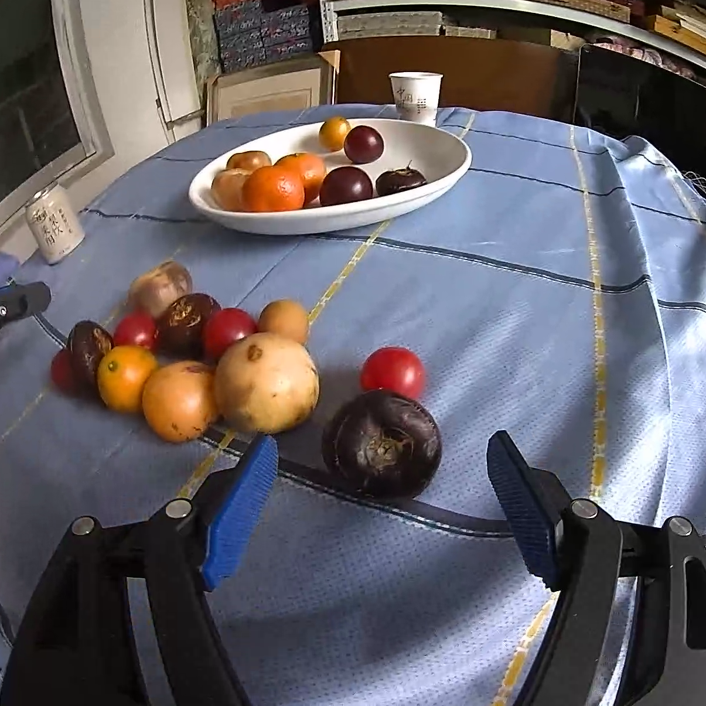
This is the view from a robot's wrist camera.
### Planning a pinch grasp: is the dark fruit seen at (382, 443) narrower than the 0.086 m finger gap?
Yes

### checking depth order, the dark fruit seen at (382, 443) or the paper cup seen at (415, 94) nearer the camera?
Should be the dark fruit.

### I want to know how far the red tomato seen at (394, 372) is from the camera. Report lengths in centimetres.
Maybe 14.6 cm.

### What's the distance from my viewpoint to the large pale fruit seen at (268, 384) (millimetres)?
Roughly 134 mm from the viewpoint.

